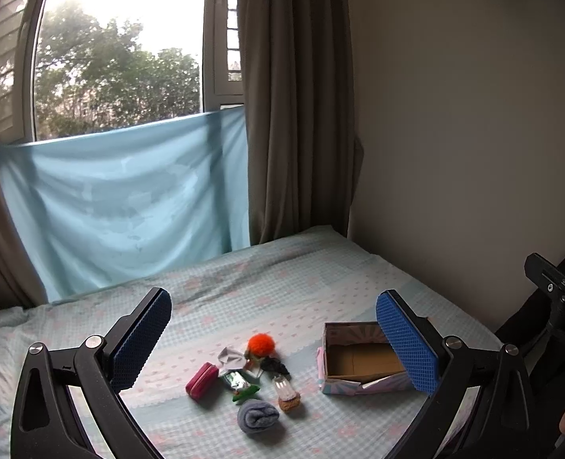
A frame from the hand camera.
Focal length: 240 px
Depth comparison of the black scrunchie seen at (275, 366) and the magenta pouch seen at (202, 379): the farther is the black scrunchie.
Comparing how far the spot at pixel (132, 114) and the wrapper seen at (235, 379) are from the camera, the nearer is the wrapper seen at (235, 379).
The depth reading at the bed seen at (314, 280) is 36.1 in.
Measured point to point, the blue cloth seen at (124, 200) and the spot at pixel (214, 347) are 28.6 in apart.
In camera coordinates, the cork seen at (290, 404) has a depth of 17.7 in.
